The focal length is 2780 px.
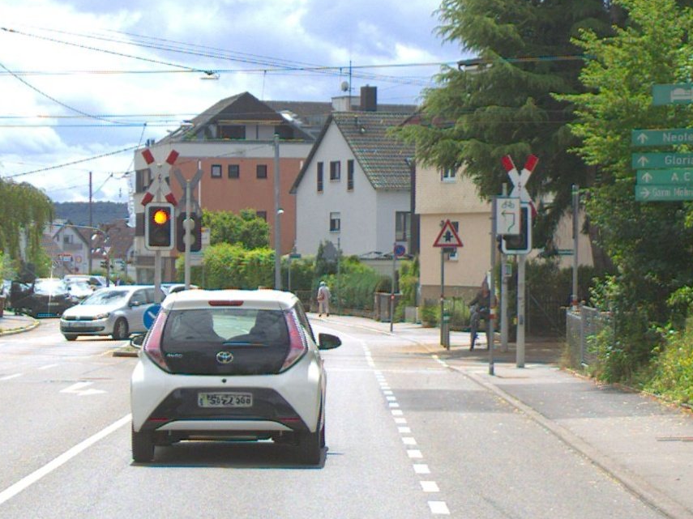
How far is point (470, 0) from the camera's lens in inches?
2680

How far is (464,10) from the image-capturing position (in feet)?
221

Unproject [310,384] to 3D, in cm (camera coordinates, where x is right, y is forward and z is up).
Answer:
(-30, 2284, -102)

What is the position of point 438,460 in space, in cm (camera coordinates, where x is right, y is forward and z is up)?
(80, 2434, -175)

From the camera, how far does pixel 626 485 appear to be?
70.9 ft

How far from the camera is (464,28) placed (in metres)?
71.4

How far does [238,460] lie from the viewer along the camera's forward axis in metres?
23.8

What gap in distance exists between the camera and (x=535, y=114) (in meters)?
66.3

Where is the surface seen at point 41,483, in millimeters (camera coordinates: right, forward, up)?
(-2263, 20549, -1660)

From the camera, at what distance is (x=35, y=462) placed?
23.2 metres

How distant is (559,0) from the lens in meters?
69.5

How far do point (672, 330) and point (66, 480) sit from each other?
21.1 metres

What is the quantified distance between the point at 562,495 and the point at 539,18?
4886 cm

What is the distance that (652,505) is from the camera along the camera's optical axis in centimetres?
1994
